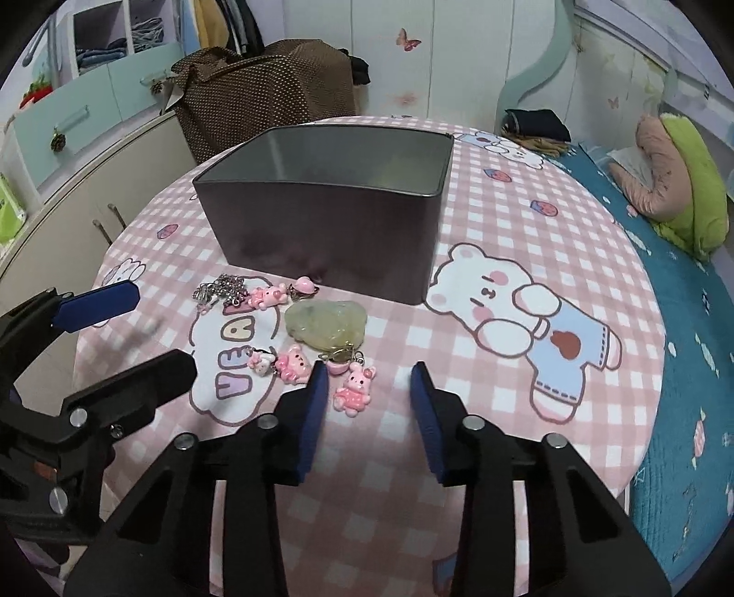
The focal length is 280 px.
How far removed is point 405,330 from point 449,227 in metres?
0.098

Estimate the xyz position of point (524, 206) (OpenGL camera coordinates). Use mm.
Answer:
(144, 84, -220)

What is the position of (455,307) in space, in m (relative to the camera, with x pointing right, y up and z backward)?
(0.050, -0.005, -0.153)

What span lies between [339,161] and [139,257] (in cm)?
20.7

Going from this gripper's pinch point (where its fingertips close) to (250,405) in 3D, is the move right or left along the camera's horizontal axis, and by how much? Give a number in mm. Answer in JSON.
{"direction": "left", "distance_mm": 57}

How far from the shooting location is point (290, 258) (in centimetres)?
16.0

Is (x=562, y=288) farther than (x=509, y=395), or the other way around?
(x=562, y=288)

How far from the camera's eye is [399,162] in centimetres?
18.5

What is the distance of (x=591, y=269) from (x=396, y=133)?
178 millimetres

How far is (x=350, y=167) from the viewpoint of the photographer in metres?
0.201

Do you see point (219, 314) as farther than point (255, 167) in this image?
No

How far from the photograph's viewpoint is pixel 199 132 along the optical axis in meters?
0.744

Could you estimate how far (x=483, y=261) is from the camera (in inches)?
6.94

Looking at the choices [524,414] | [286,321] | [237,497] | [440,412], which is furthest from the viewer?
[286,321]

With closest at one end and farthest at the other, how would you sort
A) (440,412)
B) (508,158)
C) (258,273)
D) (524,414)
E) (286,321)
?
(440,412), (524,414), (286,321), (258,273), (508,158)

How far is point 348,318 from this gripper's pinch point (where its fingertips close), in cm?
3.1

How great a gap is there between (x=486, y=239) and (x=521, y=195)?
3.77 inches

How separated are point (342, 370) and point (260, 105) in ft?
2.784

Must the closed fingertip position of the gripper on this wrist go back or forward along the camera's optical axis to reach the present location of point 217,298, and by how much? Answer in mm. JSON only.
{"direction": "forward", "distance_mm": 36}

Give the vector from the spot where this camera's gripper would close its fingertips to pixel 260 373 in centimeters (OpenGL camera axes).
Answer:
(-5.4, -0.1, -0.3)

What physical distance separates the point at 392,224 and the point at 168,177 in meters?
0.971

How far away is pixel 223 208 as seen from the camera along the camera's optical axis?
145mm

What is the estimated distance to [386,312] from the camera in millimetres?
154

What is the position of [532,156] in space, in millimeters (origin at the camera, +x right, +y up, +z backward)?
(228, 196, -305)

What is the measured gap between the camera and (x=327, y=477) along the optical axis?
0.331 ft

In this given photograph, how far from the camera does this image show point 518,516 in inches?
3.15
